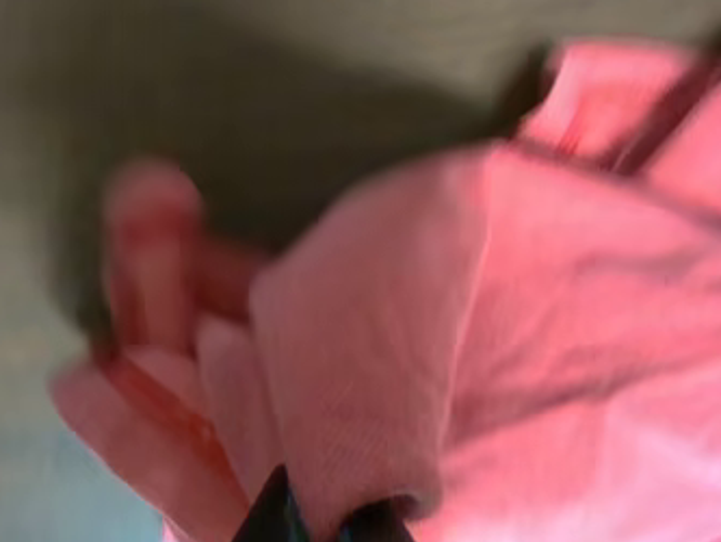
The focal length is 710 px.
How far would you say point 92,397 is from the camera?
182 mm

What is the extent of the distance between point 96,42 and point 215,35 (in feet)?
0.11

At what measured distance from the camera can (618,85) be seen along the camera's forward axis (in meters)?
0.22

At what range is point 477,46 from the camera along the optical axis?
0.21 meters

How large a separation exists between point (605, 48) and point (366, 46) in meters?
0.08

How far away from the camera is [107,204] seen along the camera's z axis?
19.0 centimetres

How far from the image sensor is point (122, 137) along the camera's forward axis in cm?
19.1

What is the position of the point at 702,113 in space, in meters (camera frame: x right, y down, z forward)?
(0.106, -0.049, 0.223)

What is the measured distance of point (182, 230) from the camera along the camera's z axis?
0.622 ft

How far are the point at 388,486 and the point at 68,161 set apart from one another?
0.474 ft

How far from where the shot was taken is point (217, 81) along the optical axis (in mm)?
197

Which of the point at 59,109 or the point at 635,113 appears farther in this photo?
the point at 635,113

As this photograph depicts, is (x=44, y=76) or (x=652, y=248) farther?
(x=652, y=248)

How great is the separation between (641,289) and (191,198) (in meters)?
0.13

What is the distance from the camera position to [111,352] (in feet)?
0.62

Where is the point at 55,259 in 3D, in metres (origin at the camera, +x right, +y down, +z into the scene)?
(-0.083, -0.003, 0.187)

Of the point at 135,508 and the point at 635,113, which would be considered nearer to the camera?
the point at 135,508

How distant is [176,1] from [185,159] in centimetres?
4.5

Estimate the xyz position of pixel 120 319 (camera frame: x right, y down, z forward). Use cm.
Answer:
(-6.6, 1.3, 18.9)

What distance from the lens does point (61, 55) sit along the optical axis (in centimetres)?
18.7
